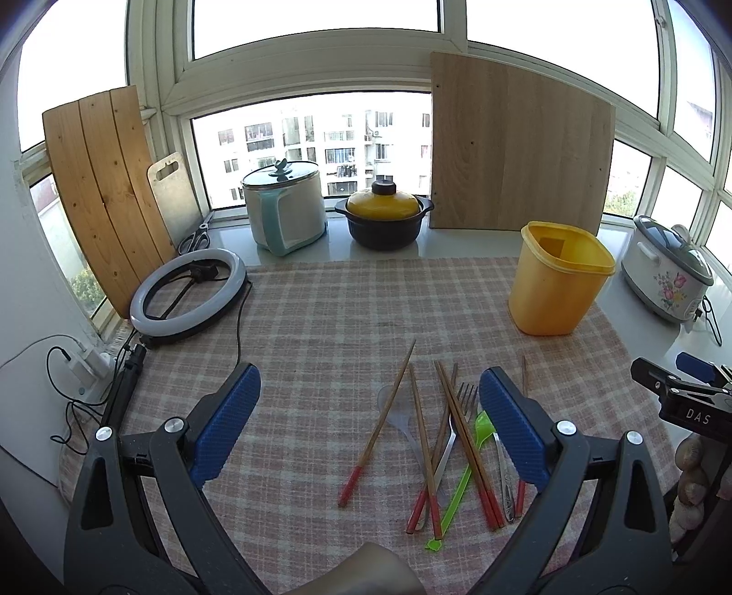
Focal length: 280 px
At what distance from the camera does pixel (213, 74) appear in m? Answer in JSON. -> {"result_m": 0.435}
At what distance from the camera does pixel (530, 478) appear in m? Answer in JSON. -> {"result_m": 0.061}
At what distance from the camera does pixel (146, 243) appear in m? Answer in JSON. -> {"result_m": 0.469}
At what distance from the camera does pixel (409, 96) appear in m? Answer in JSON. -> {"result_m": 0.559}
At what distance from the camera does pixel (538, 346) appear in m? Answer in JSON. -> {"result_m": 0.359}
